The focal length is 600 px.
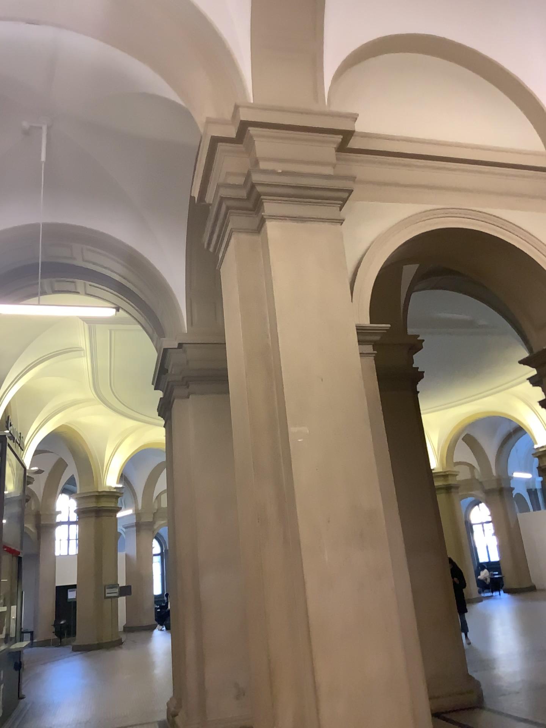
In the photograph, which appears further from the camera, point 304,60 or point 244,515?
point 304,60

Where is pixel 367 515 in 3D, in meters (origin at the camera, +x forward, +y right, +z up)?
(3.48, 0.55, -0.91)

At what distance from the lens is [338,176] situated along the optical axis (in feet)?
14.2

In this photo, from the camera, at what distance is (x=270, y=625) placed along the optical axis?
336 cm

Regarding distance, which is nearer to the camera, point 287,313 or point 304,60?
point 287,313

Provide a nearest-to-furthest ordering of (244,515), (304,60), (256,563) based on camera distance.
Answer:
(256,563), (244,515), (304,60)

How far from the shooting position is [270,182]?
4.08 m

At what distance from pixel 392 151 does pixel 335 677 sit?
3.61 m

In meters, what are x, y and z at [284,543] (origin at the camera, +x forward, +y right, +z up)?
(3.46, 0.07, -1.07)

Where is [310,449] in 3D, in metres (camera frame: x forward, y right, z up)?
(3.55, 0.22, -0.55)

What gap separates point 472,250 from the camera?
4.82 metres

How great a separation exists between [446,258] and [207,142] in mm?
2110

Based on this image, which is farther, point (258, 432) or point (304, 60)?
point (304, 60)

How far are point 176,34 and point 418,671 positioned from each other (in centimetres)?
466

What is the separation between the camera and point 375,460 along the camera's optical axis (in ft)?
11.9

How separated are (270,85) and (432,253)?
1789 millimetres

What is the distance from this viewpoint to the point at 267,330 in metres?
3.79

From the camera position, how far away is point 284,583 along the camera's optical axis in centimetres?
338

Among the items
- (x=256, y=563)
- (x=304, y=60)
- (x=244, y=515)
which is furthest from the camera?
(x=304, y=60)

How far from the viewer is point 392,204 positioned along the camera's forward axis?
14.9 ft

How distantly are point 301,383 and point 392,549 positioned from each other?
1.09 metres

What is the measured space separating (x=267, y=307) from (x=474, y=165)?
2.27 metres

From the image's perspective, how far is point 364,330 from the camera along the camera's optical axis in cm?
403
